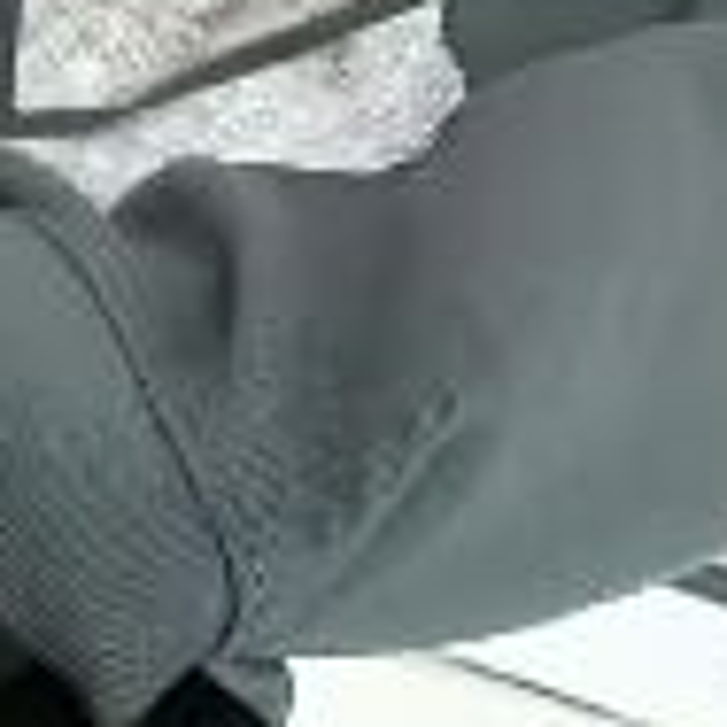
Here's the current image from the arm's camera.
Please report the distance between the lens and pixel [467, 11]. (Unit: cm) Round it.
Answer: 46 cm.
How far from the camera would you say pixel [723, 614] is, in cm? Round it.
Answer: 49 cm.
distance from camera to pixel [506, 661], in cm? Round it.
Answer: 49 cm.
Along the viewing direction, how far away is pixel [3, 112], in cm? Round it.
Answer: 46 cm.
